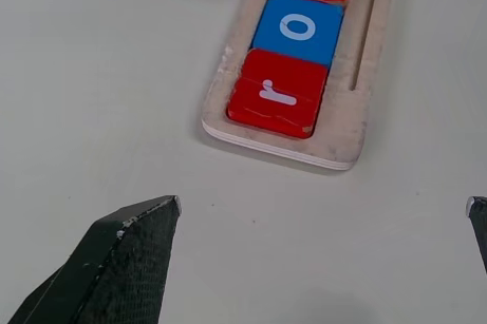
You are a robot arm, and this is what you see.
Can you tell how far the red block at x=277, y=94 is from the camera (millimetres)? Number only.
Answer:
151
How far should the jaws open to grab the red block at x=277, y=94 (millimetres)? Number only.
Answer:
31
